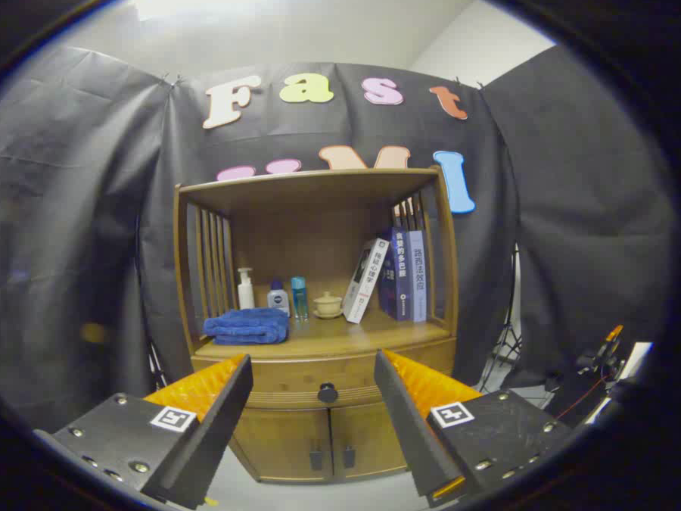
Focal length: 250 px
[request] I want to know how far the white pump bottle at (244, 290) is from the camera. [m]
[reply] Approximately 0.675 m.
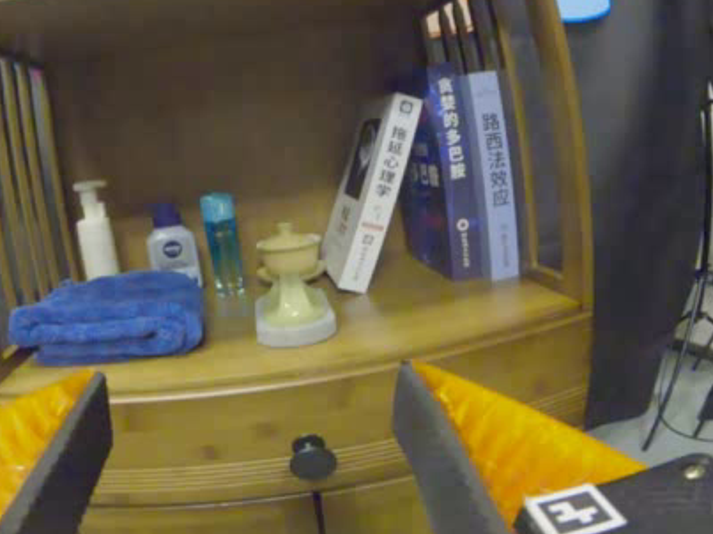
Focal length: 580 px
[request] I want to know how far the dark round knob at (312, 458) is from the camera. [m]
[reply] Approximately 0.466 m.
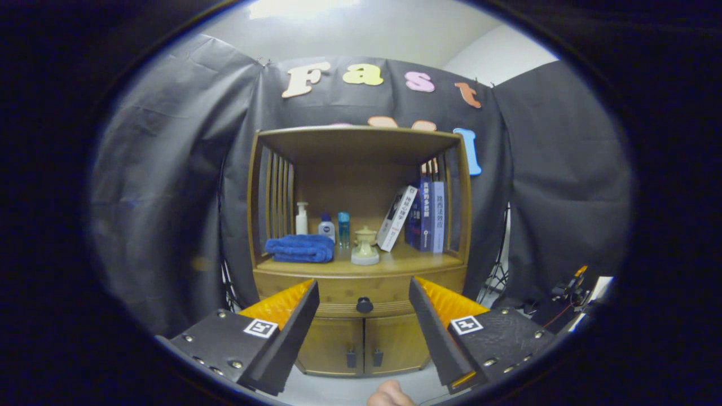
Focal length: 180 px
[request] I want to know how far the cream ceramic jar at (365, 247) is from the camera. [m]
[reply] Approximately 0.481 m.
